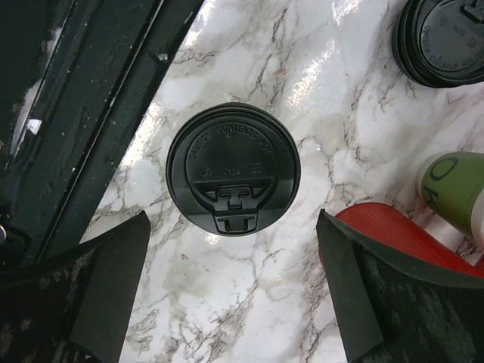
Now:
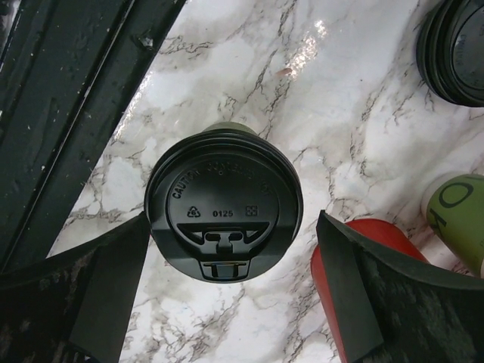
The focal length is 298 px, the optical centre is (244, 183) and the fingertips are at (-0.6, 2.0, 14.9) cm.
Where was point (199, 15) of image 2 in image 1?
[205, 30]
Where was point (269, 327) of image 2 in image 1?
[284, 320]
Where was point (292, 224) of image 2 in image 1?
[291, 179]
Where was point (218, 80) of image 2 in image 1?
[224, 82]
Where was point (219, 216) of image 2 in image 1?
[229, 174]
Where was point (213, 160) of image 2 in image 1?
[222, 124]
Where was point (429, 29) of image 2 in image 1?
[398, 25]
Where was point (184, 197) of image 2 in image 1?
[199, 158]
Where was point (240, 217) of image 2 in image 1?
[247, 174]
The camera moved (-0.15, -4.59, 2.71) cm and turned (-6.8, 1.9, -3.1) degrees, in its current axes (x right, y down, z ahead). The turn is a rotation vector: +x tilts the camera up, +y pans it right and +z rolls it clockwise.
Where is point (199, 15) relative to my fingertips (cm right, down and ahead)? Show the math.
Same point in image 1: (205, 30)
Lens distortion: small
With the camera's turn undone = (205, 30) rotated by (6.8, -1.9, 3.1) degrees = (202, -21)
Shift in y = -21 − 15 = -36 px
Pixels from centre = -21 − 183 = -204 px
Depth = (focal length × move down − pixels from centre × move ahead) ÷ shift = (298 × (-4.59) − (-204) × 2.71) ÷ (-36) = (-1367.82 − (-552.84)) ÷ (-36) = -814.98 ÷ (-36) = 22.6 cm
Right of the camera = (x − centre x) × depth ÷ focal length = (199 − 244) × 22.6 ÷ 298 = -3.4 cm
Down from the camera = (y − centre y) × depth ÷ focal length = (15 − 183) × 22.6 ÷ 298 = -12.7 cm
Offset = (right, down, depth) − fingertips = (-3.4, -12.7, 22.6) − (-0.6, 2.0, 14.9) = (-2.8, -14.7, 7.7) cm
Would the fingertips close on that exact spot? no
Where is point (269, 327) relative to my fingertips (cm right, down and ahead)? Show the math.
Same point in image 1: (284, 320)
Lens distortion: small
With the camera's turn undone = (284, 320) rotated by (6.8, -1.9, 3.1) degrees = (266, 280)
Shift in y = 280 − 327 = -47 px
Pixels from centre = 280 − 183 = 97 px
Depth = (focal length × move down − pixels from centre × move ahead) ÷ shift = (298 × (-4.59) − 97 × 2.71) ÷ (-47) = (-1367.82 − 262.87) ÷ (-47) = -1630.69 ÷ (-47) = 34.7 cm
Right of the camera ≈ 3.0 cm
Down from the camera ≈ 16.9 cm
Offset = (right, down, depth) − fingertips = (3.0, 16.9, 34.7) − (-0.6, 2.0, 14.9) = (3.6, 14.9, 19.8) cm
Would the fingertips close on that exact spot? no
